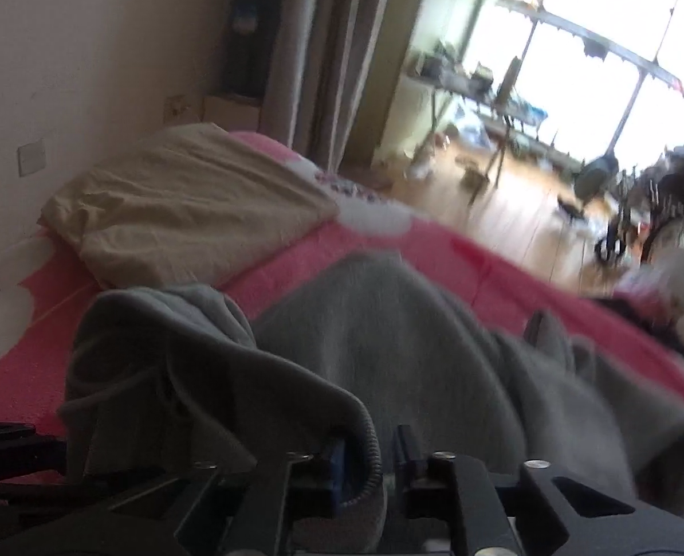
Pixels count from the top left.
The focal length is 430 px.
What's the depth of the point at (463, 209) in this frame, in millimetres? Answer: It's about 1874 millimetres away.
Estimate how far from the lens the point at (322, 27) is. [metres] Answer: It's roughly 1.259 metres from the lens.
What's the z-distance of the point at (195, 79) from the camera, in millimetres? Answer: Around 1354 millimetres.
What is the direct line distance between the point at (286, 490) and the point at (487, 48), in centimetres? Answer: Close to 270.6 centimetres.
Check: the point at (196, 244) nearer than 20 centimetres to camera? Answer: nope
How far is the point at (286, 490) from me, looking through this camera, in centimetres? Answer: 7.3 centimetres.
